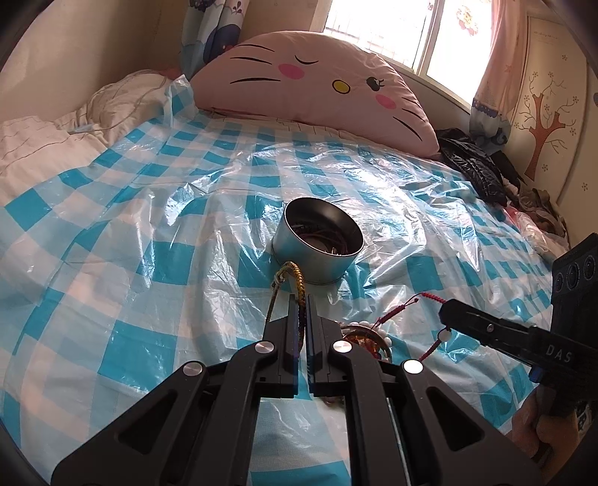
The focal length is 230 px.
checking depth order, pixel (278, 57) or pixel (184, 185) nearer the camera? Closer: pixel (184, 185)
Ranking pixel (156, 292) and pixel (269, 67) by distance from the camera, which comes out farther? Pixel (269, 67).
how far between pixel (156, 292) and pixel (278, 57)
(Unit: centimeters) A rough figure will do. Approximately 87 centimetres.
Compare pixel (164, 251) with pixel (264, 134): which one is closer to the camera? It looks like pixel (164, 251) is nearer.
